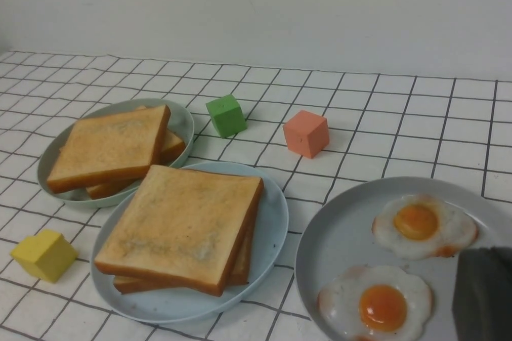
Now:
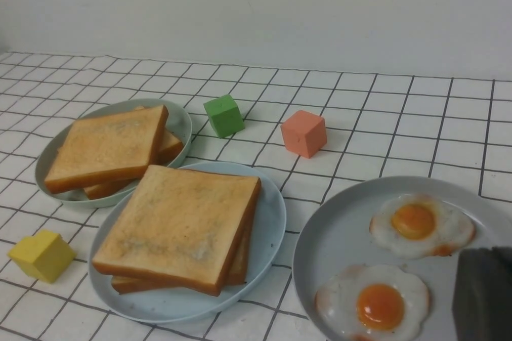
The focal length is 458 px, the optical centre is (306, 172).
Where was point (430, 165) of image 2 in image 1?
[433, 166]
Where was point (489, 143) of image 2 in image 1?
[492, 144]
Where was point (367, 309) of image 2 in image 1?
[369, 310]
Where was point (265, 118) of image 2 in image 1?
[268, 118]
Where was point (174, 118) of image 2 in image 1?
[176, 118]
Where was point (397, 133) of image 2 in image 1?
[399, 134]
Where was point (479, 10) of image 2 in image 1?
[482, 11]
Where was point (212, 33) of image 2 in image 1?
[215, 32]
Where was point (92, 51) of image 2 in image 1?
[95, 50]
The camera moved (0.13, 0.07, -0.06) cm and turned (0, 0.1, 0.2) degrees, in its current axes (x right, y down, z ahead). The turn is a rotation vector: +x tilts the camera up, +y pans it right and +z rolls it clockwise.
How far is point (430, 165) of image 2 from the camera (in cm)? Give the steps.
Same point in image 1: (433, 166)
Lens distortion: small
With the camera's turn undone = (433, 166) rotated by (0, -0.1, -0.2) degrees = (432, 166)
Disparity in x = 432 - 430 = 2 px, too small to triangulate
Depth ≈ 47.6 cm
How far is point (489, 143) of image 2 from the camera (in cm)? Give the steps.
Same point in image 1: (492, 144)
Lens distortion: small
With the camera's turn undone = (492, 144) rotated by (0, -0.1, -0.2) degrees = (491, 143)
Disparity in x = 491 - 489 = 2 px, too small to triangulate
Depth ≈ 48.5 cm
